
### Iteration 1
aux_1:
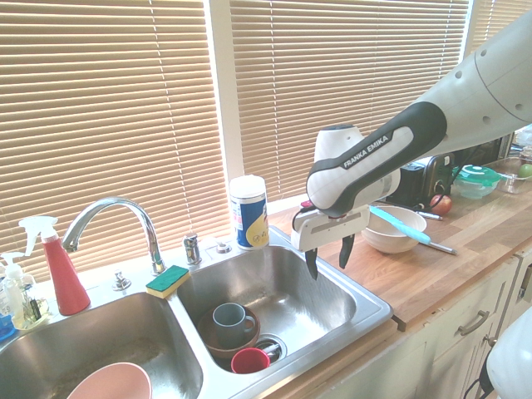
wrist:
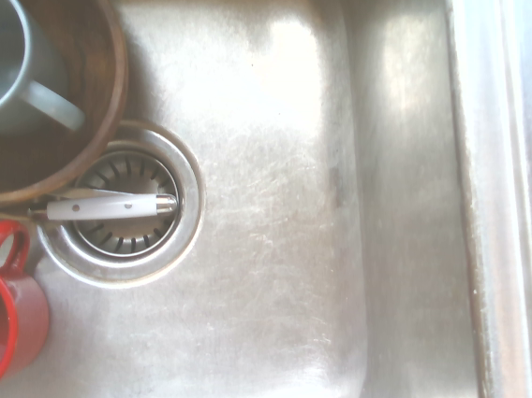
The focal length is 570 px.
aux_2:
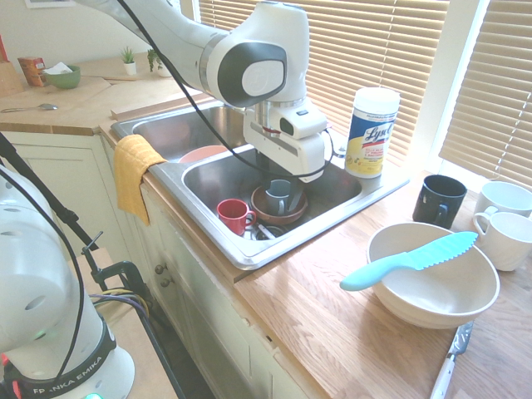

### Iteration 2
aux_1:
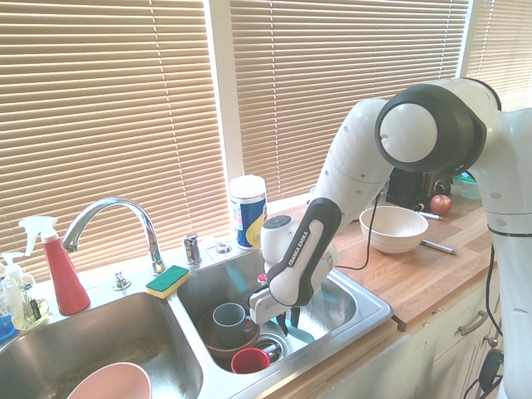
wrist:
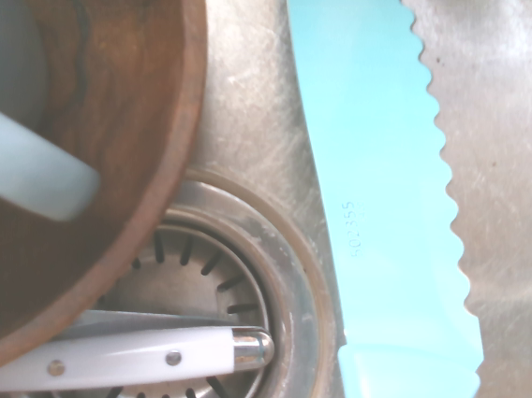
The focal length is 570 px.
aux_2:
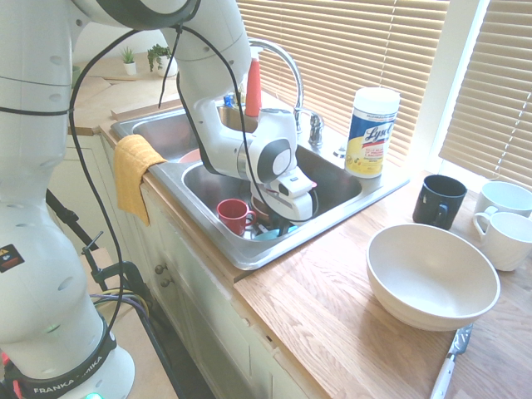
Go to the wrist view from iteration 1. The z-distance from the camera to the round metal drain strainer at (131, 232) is forty-two centimetres.
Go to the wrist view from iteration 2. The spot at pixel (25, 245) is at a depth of seventeen centimetres.
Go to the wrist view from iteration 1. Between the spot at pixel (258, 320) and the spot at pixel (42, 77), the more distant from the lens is the spot at pixel (258, 320).
